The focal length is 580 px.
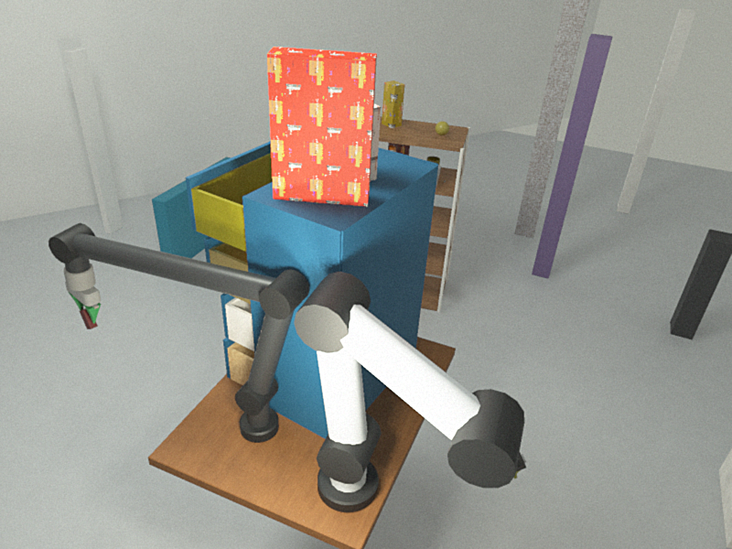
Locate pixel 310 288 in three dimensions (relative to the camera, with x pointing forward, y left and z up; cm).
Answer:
(123.7, 11.8, -3.0)

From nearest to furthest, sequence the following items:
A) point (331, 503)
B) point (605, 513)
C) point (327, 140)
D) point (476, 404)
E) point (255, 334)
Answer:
point (476, 404) → point (327, 140) → point (331, 503) → point (255, 334) → point (605, 513)

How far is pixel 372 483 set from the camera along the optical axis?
4.318ft

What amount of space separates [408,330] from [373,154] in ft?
1.82

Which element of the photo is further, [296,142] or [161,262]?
[161,262]

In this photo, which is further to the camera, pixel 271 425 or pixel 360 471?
pixel 271 425

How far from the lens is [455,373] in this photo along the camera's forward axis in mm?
2763

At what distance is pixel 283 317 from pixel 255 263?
179 millimetres

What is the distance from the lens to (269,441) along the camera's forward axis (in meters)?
1.45

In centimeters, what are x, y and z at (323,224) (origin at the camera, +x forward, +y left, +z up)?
(113.7, 8.3, 9.7)

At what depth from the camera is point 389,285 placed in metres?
1.40

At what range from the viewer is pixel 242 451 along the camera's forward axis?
4.648ft

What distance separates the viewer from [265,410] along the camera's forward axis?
1.42 meters

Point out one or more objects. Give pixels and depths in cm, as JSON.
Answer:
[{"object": "box", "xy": [321, 124], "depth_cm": 112.4}]

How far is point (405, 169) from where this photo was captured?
54.50 inches

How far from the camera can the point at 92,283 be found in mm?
1490

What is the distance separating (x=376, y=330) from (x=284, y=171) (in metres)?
0.40

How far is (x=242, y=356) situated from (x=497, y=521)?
47.59 inches
